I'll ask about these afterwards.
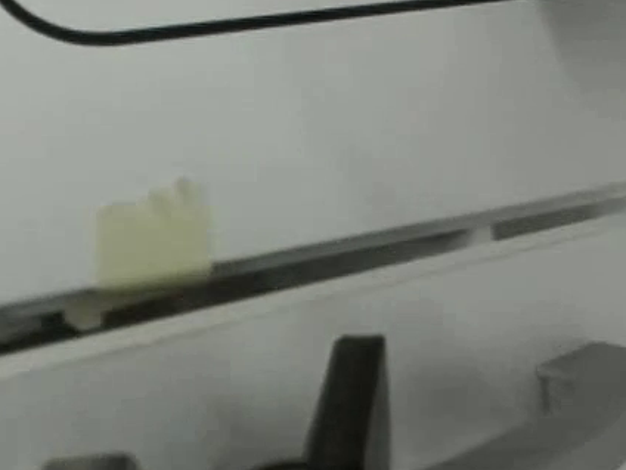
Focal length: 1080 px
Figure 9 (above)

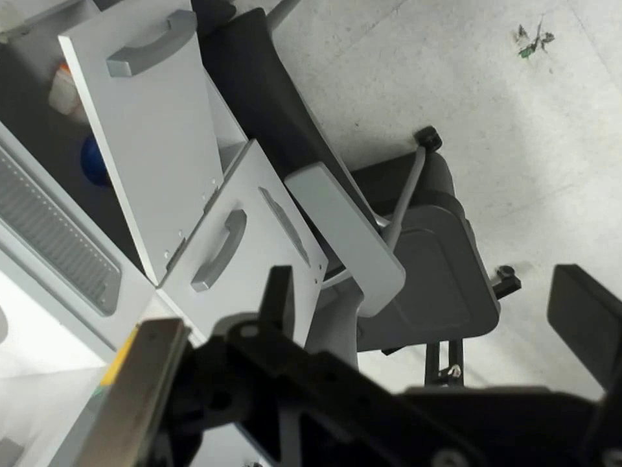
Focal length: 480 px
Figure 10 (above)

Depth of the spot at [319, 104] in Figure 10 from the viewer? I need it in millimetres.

1144 mm

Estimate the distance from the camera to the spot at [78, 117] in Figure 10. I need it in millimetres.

571 mm

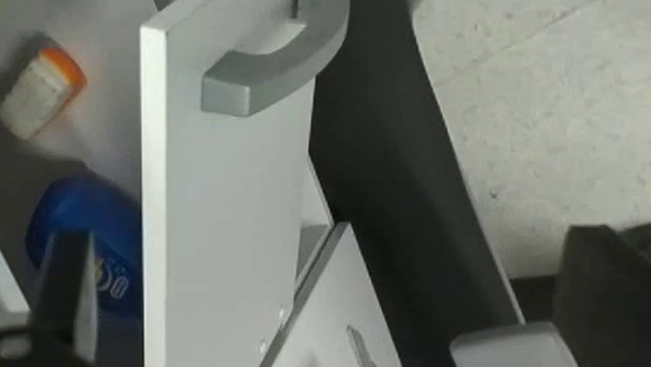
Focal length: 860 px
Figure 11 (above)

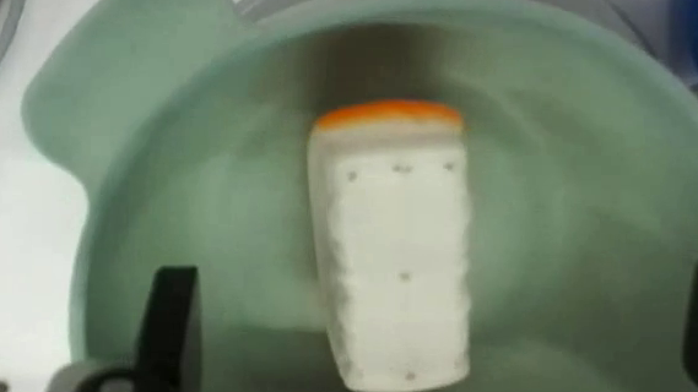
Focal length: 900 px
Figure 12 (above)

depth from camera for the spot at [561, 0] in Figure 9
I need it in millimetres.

299 mm

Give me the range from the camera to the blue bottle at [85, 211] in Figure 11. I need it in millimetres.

478 mm

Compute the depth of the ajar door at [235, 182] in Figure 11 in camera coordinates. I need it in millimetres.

359 mm

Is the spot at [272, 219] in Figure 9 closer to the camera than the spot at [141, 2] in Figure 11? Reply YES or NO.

YES

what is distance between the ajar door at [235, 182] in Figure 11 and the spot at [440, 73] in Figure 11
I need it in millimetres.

729 mm

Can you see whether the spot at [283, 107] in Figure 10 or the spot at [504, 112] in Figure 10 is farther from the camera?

the spot at [504, 112] in Figure 10

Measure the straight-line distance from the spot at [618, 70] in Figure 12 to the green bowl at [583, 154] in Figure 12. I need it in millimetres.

32 mm

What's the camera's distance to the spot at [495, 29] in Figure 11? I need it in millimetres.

1017 mm

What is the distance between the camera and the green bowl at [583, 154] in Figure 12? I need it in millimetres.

176 mm

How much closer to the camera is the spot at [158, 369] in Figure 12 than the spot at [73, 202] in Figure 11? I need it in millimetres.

356 mm

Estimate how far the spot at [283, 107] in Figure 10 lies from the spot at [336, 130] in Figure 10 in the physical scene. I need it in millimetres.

529 mm

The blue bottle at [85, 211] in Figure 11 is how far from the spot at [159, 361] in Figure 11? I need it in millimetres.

187 mm

